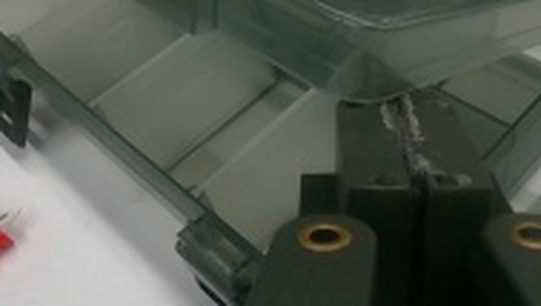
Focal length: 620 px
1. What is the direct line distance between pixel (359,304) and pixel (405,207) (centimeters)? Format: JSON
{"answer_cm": 2.0}
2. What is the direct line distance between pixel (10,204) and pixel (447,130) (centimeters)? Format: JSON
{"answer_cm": 17.5}
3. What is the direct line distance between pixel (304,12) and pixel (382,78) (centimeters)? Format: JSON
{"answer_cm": 1.6}
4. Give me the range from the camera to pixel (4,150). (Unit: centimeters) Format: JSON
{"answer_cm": 23.9}
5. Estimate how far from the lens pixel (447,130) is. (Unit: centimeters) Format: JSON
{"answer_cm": 9.0}
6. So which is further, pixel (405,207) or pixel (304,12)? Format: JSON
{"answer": "pixel (304,12)"}
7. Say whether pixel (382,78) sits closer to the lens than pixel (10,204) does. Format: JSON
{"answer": true}
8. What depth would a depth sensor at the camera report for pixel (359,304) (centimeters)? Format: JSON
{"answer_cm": 6.2}
